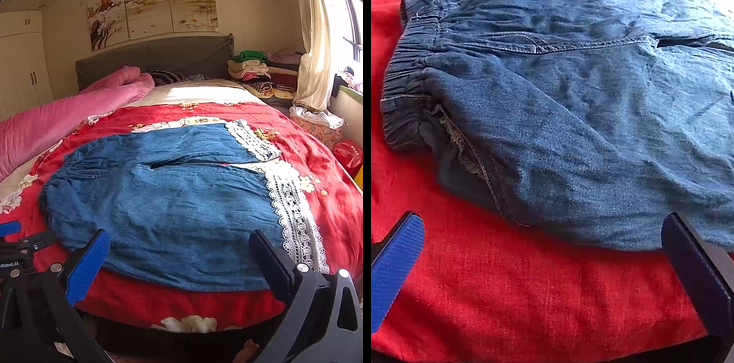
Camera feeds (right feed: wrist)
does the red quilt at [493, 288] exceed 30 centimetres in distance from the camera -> no
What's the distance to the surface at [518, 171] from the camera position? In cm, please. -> Close to 15.6 centimetres.
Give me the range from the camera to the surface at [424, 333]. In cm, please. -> 15.5 centimetres.
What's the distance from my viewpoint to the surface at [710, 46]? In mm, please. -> Close to 269 millimetres.
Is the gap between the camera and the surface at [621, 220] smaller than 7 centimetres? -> no
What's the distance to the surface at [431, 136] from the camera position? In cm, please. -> 17.1 centimetres or so.
